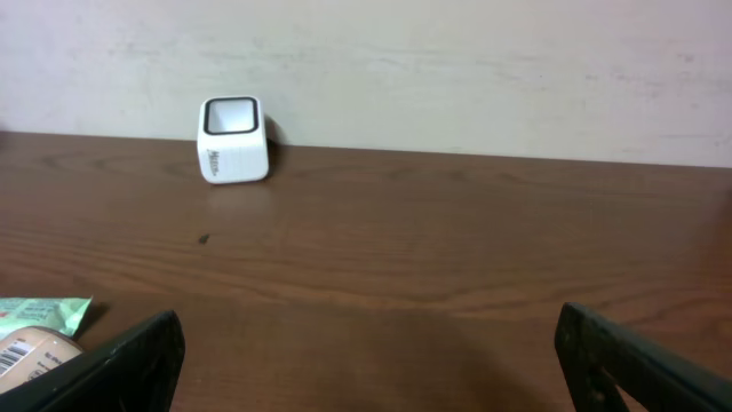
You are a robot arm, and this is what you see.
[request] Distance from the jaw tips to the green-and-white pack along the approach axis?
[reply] 0.144 meters
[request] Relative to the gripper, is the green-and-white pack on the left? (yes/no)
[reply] Yes
